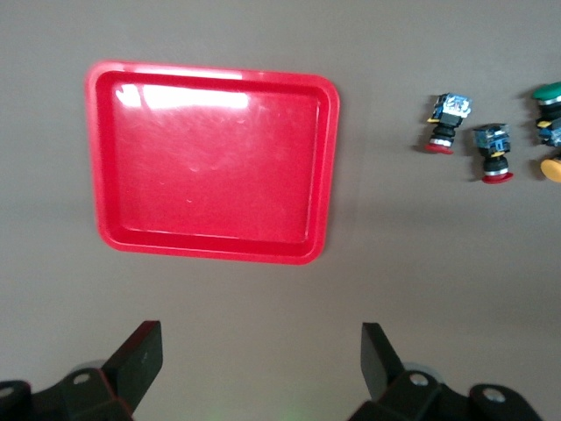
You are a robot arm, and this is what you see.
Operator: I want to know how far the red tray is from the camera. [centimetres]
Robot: Maybe 48.9 cm.
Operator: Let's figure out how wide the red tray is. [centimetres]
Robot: 33.3 cm
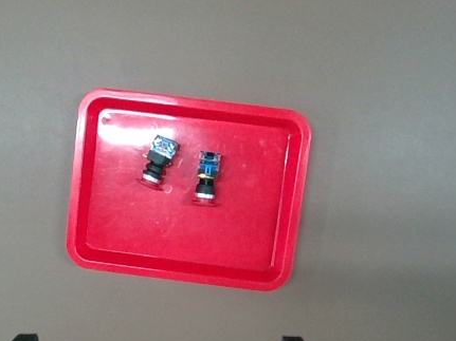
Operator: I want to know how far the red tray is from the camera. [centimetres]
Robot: Maybe 62.7 cm.
